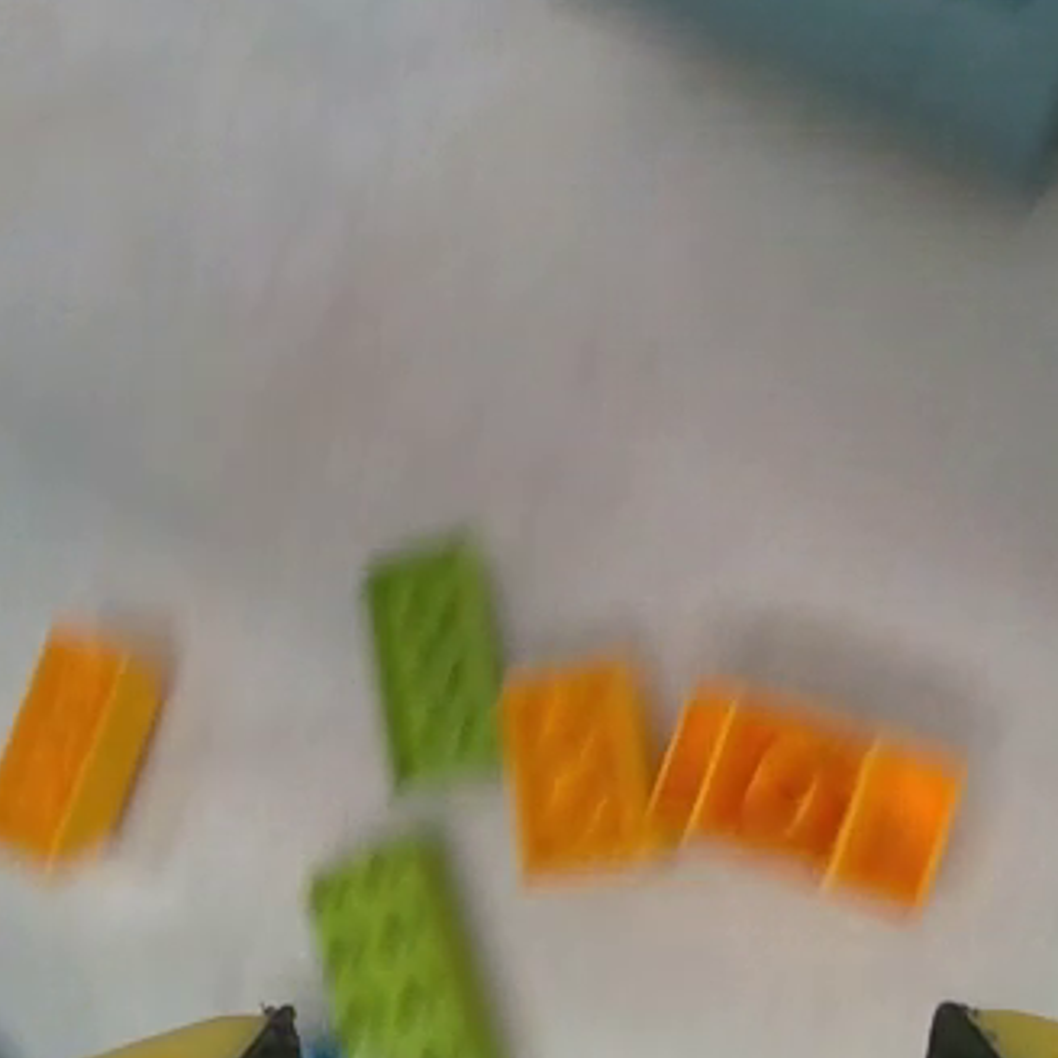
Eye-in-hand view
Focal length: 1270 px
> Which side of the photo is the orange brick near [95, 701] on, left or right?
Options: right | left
left
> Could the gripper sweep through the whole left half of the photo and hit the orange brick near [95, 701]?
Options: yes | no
yes
